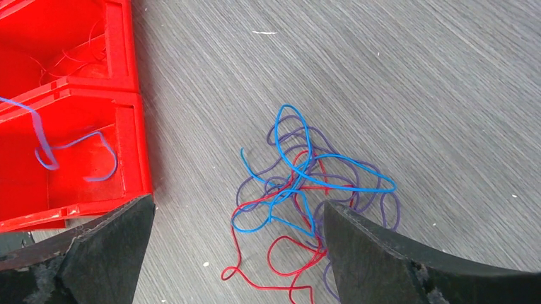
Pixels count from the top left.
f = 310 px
Please find the distance between the red bin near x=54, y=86 and the gripper's fingertips. Reply in plain English.
Straight-line range from the fingertips to the red bin: 24.7 centimetres.

